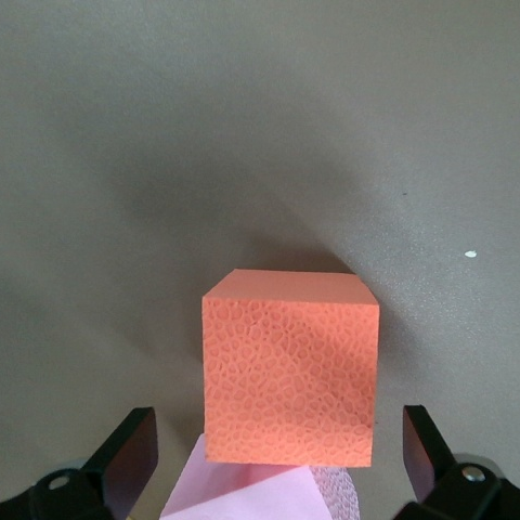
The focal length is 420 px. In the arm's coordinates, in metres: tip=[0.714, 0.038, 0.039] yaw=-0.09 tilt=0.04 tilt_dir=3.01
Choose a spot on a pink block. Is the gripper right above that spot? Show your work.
Pink block: pixel (243, 496)
Spot straight below the gripper: (279, 414)
Offset right in the picture ≈ -0.012 m
Offset up in the picture ≈ -0.023 m
Picture right, in the arm's axes = (cos(yaw), sin(yaw)) = (cos(-0.09), sin(-0.09)) = (0.996, -0.090)
Picture up, in the arm's axes = (-sin(yaw), cos(yaw)) = (0.090, 0.996)
Move = offset right · picture right + offset up · picture up = -0.012 · (0.996, -0.090) + (-0.023) · (0.090, 0.996) = (-0.014, -0.022) m
New position = tip + move = (0.714, 0.038) + (-0.014, -0.022) = (0.700, 0.016) m
Length of the move = √((-0.014)² + (-0.022)²) = 0.026 m
Lined up (within 0.02 m)? 0.026 ≥ 0.02, so no
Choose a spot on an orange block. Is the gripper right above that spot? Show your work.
Orange block: pixel (291, 366)
Spot straight below the gripper: (279, 414)
Offset right in the picture ≈ 0.007 m
Offset up in the picture ≈ 0.028 m
Picture right, in the arm's axes = (cos(yaw), sin(yaw)) = (cos(-0.09), sin(-0.09)) = (0.996, -0.090)
Picture up, in the arm's axes = (-sin(yaw), cos(yaw)) = (0.090, 0.996)
Move = offset right · picture right + offset up · picture up = 0.007 · (0.996, -0.090) + 0.028 · (0.090, 0.996) = (0.009, 0.027) m
New position = tip + move = (0.714, 0.038) + (0.009, 0.027) = (0.723, 0.065) m
Length of the move = √(0.009² + 0.027²) = 0.028 m
Lined up (within 0.02 m)? 0.028 ≥ 0.02, so no
